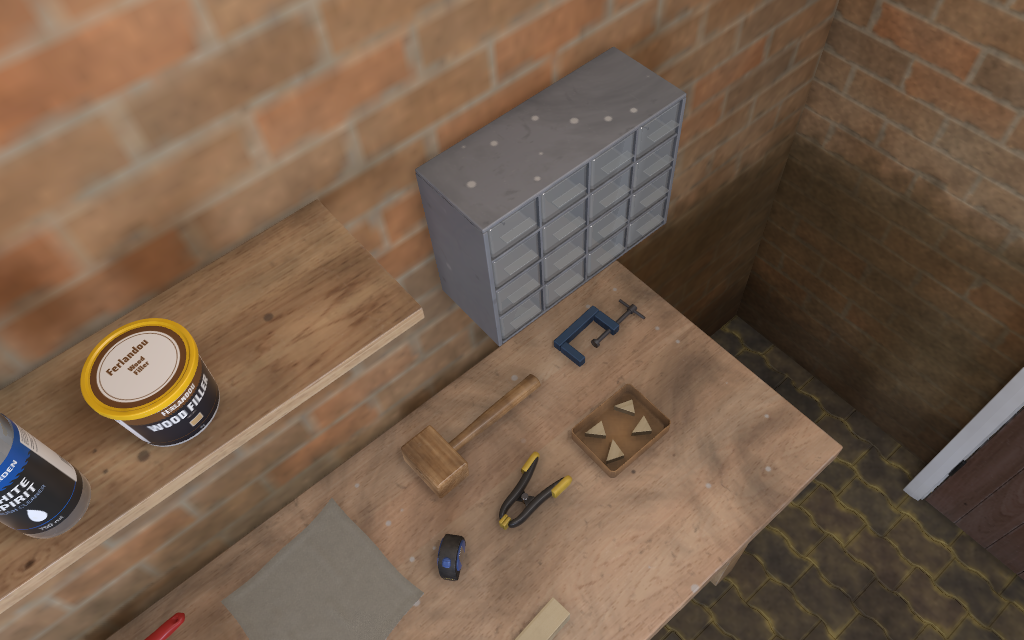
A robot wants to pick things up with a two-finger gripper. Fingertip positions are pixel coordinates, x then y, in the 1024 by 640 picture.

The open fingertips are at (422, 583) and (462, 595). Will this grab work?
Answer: No

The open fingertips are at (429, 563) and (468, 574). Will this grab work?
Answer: Yes

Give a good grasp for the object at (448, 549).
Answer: [[434, 553], [468, 559]]

